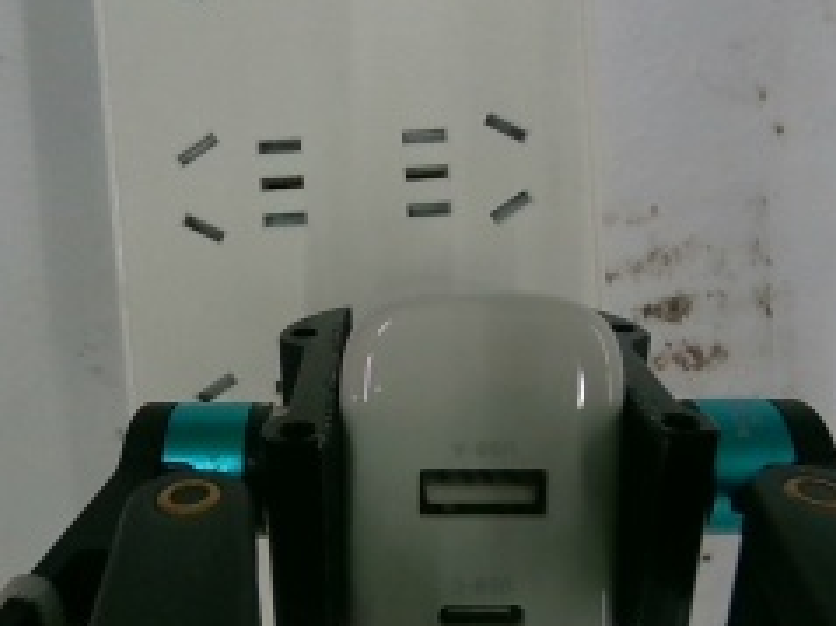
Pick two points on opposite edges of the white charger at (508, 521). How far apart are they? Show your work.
Actual span ~ 2.8 cm
Opposite edges: (351, 521), (613, 521)
Span in pixels = 613 - 351 = 262 px
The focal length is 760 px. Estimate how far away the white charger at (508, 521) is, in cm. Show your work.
Distance = focal length * actual span / span in pixels = 760 * 2.8 / 262 = 8.1 cm
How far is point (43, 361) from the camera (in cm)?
16.3
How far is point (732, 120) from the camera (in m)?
0.16
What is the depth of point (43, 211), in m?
0.16
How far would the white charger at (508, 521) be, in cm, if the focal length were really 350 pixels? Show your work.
Distance = focal length * actual span / span in pixels = 350 * 2.8 / 262 = 3.7 cm
